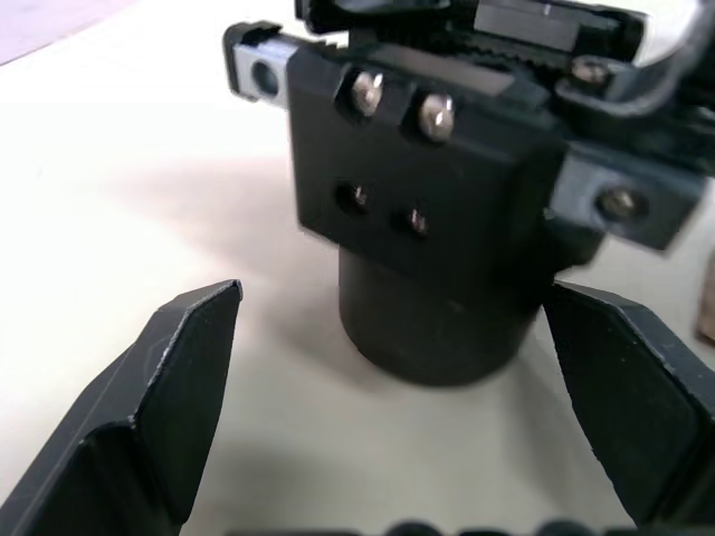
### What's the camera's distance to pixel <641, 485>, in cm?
about 6.7 cm

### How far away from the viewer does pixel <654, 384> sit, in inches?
about 2.5 in

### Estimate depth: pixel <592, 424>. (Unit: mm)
about 78 mm

